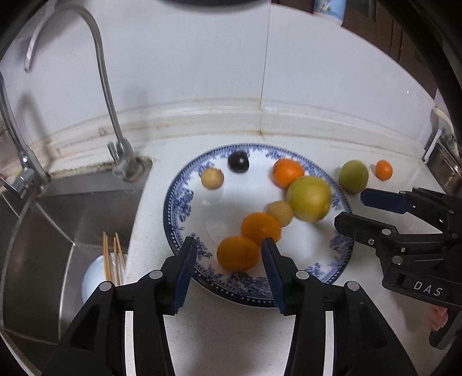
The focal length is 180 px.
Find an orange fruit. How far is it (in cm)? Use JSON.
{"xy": [238, 253], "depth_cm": 13.2}
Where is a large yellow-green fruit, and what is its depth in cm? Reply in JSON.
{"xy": [309, 198], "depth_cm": 15.5}
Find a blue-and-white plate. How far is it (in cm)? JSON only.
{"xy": [179, 208], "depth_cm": 18.0}
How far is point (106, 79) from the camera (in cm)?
13.8
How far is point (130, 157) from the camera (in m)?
0.230
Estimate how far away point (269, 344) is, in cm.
10.3
